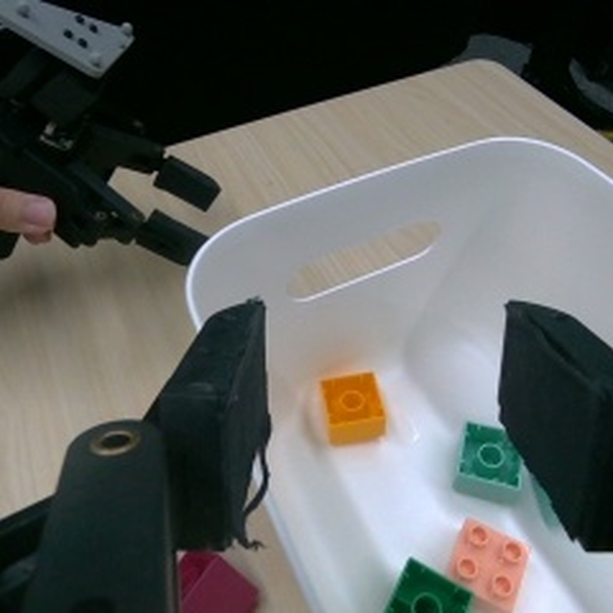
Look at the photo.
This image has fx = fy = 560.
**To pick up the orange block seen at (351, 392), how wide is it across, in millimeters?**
29 mm

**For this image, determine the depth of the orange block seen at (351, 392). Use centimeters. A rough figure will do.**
30 cm

